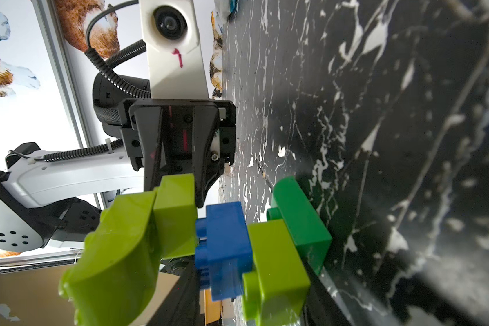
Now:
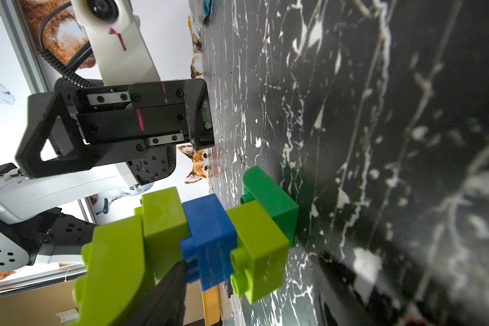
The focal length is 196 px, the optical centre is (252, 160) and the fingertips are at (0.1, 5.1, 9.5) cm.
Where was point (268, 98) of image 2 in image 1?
[299, 106]
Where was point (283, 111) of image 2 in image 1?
[319, 123]
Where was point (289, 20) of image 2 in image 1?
[336, 20]
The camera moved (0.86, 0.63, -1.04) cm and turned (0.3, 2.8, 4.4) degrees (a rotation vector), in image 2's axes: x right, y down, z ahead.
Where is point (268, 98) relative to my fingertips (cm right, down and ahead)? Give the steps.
Same point in image 1: (299, 106)
Lens distortion: small
Corrected for the turn = (299, 106) rotated by (-0.3, -2.8, -4.4) degrees = (285, 105)
Parallax in x = 285 − 268 = 17 px
Pixels from centre = 285 − 252 = 33 px
Depth = (focal length × move right − pixels from centre × move ahead) ÷ parallax = (196 × 0.86 − 33 × (-1.04)) ÷ 17 = (168.56 − (-34.32)) ÷ 17 = 202.88 ÷ 17 = 11.9 cm
Right of the camera ≈ 1.0 cm
Down from the camera ≈ -3.5 cm
Offset = (right, down, depth) − fingertips = (1.0, -3.5, 11.9) − (0.1, 5.1, 9.5) = (0.9, -8.6, 2.4) cm
Would closing now pinch that exact spot? no
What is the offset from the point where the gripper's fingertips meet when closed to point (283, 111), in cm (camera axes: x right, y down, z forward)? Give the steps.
Same point in image 1: (319, 123)
Lens distortion: small
Corrected for the turn = (319, 123) rotated by (-0.3, -2.8, -4.4) degrees = (305, 120)
Parallax in x = 305 − 283 = 22 px
Pixels from centre = 305 − 252 = 53 px
Depth = (focal length × move right − pixels from centre × move ahead) ÷ parallax = (196 × 0.86 − 53 × (-1.04)) ÷ 22 = (168.56 − (-55.12)) ÷ 22 = 223.68 ÷ 22 = 10.2 cm
Right of the camera ≈ 1.6 cm
Down from the camera ≈ -2.4 cm
Offset = (right, down, depth) − fingertips = (1.6, -2.4, 10.2) − (0.1, 5.1, 9.5) = (1.5, -7.5, 0.7) cm
Would closing now pinch that exact spot? no
